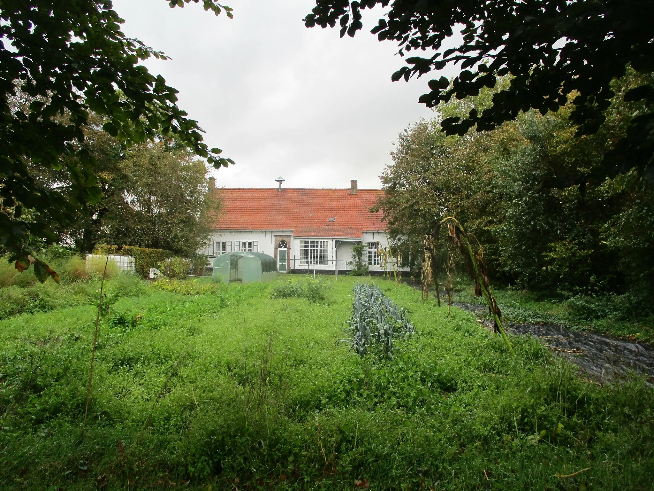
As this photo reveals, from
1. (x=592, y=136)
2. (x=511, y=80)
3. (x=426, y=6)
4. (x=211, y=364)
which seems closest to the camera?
(x=426, y=6)

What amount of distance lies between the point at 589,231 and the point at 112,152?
66.5ft

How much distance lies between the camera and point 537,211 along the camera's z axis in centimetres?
1189

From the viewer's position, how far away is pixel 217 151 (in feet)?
9.86

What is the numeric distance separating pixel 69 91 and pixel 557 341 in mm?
8084

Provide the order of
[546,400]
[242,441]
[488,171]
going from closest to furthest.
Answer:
[242,441], [546,400], [488,171]

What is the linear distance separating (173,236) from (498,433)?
20096 mm

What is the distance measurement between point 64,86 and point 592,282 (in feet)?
41.4

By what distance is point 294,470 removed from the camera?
268cm

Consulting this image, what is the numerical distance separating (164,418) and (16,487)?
1.10m

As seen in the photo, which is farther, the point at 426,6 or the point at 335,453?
the point at 335,453

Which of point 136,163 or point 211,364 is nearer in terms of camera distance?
point 211,364

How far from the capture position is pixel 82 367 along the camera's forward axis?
428 centimetres

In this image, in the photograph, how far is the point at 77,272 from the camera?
11352 millimetres

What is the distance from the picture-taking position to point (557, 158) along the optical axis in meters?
11.8

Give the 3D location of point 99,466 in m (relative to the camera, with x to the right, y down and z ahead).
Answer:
(-1.51, 1.46, 2.62)

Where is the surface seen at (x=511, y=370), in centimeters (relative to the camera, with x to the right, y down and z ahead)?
(206, 140, 441)

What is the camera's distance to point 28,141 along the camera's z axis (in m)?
2.06

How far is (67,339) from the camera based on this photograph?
17.7 feet

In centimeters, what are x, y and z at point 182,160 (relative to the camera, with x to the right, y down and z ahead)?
(-768, -451, 2100)

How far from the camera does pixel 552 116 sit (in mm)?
12008

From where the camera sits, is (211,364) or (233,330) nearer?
(211,364)

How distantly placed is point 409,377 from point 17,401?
12.2ft
